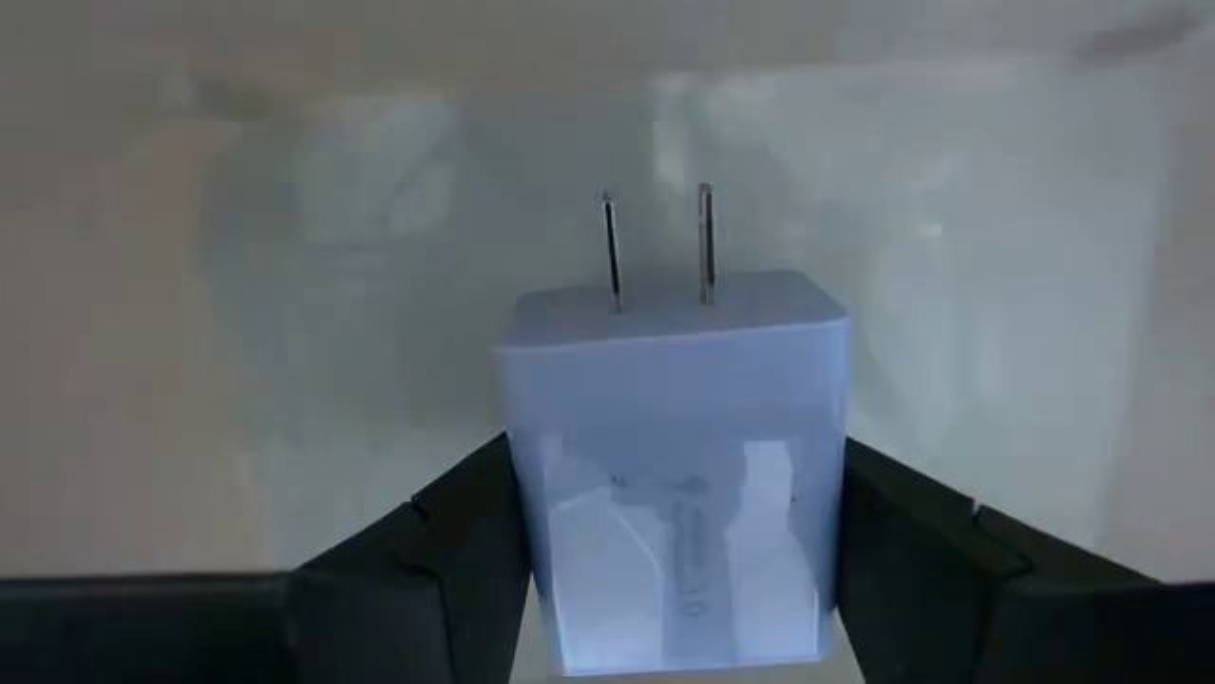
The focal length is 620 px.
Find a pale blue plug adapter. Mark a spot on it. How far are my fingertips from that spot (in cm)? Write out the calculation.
Where the fingertips would meet: pixel (670, 455), depth ~ 10.9 cm
Pale blue plug adapter: pixel (669, 466), depth ~ 7.9 cm
Forward = object depth - fingertip depth = 7.9 - 10.9 = -3.0 cm
Right of the fingertips ~ -0.3 cm
Down from the fingertips ~ -0.4 cm
Straight-line distance = sqrt(forward**2 + right**2 + down**2) = sqrt((-3.0)**2 + (-0.3)**2 + (-0.4)**2) = 3.0 cm
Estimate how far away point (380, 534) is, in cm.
6.7
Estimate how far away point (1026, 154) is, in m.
0.114
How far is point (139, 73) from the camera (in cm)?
9.8
